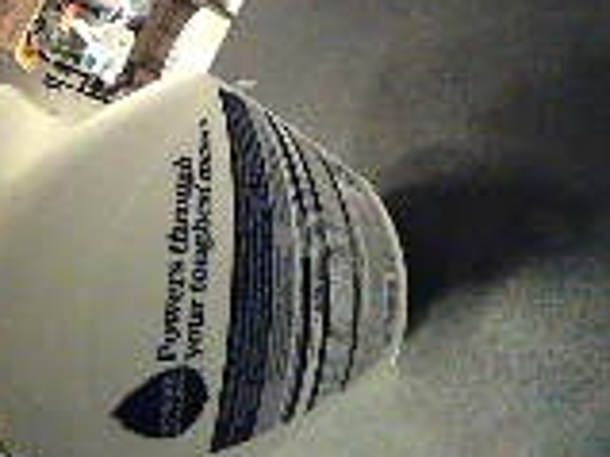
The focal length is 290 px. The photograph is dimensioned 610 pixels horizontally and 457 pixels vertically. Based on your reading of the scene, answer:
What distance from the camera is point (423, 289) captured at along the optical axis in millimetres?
155

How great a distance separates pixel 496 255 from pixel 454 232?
26 millimetres

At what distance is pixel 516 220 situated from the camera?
12.8cm

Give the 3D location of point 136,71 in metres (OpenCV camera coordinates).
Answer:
(-0.608, -0.544, 0.837)

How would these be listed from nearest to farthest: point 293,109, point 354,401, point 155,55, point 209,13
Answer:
point 354,401
point 293,109
point 209,13
point 155,55

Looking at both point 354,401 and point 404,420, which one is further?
point 354,401

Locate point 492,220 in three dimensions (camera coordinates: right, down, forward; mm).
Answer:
(98, -1, 136)

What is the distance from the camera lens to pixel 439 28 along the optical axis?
0.167 meters

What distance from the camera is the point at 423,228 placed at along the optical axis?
16.1cm

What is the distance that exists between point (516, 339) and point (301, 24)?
1.119 feet

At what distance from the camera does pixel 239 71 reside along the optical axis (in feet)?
1.128

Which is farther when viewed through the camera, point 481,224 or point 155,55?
point 155,55

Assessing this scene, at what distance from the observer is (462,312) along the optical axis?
0.140 meters

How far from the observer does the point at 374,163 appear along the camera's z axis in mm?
190

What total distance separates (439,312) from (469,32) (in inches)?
7.08

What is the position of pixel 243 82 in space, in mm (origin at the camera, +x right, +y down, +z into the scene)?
(-77, -181, 329)

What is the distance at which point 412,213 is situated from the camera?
0.167 metres

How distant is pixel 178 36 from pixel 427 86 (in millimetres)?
1098

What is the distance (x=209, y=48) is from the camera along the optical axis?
765 millimetres

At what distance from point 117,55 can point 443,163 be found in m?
1.136

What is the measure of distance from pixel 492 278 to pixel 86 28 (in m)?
1.209

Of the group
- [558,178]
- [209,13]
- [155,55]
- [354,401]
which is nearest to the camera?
[558,178]

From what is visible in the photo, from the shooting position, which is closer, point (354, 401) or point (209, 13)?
point (354, 401)
